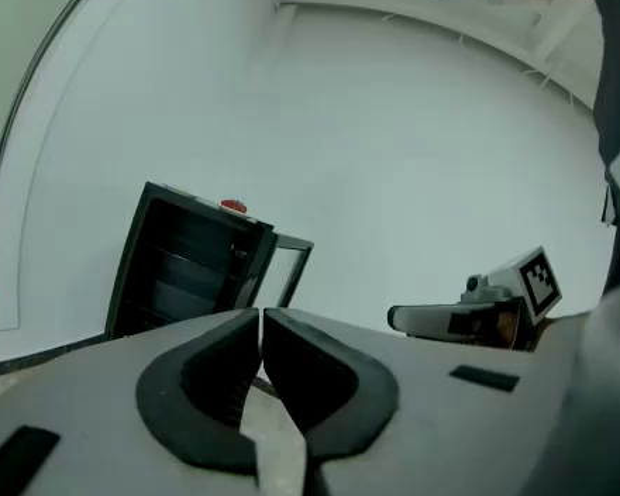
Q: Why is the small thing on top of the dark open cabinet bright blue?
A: It isn't blue; the small thing on top of the cabinet is red.
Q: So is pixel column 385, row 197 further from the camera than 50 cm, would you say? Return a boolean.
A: true
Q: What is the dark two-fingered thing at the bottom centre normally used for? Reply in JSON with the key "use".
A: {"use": "gripping and picking up objects"}
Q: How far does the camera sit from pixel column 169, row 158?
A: roughly 85.0 cm
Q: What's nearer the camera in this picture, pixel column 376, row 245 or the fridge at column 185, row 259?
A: the fridge at column 185, row 259
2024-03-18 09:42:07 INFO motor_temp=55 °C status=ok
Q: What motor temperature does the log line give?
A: 55 °C
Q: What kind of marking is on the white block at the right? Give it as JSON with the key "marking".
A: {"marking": "a black and white square code-like pattern"}
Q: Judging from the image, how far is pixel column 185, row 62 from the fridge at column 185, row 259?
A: roughly 94.6 cm
